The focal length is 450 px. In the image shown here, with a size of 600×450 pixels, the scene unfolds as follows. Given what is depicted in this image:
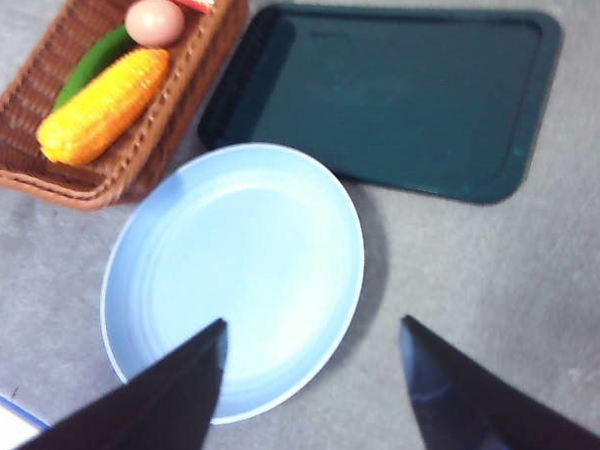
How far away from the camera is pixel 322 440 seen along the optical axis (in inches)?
10.63

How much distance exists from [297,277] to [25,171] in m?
0.282

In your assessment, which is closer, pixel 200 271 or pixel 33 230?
pixel 200 271

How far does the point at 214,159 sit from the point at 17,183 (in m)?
0.158

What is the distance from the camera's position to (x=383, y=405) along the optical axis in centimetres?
26.6

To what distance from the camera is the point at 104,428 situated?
0.072 meters

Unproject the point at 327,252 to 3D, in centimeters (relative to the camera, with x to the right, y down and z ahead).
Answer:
(2.0, 2.0, 31.8)

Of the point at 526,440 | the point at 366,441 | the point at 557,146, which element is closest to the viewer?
the point at 526,440

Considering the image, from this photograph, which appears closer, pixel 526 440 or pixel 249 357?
pixel 526 440

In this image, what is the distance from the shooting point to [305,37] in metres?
0.407

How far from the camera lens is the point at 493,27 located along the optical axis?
1.119 ft

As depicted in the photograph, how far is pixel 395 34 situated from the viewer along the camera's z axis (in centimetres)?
37.1

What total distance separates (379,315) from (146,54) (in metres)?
0.315

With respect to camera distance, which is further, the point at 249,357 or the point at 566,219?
the point at 249,357

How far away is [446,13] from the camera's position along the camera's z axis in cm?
35.9

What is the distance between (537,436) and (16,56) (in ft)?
2.238

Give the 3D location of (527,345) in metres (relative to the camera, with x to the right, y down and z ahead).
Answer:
(0.129, 0.069, 0.252)

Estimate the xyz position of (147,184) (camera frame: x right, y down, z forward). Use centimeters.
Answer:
(-12.5, -3.3, 36.9)

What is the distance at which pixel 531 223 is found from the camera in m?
0.278

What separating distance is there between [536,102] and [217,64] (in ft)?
0.886

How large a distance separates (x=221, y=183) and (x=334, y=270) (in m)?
0.124

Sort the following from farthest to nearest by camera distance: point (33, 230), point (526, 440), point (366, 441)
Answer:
point (33, 230) > point (366, 441) > point (526, 440)

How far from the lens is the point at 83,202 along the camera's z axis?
334mm
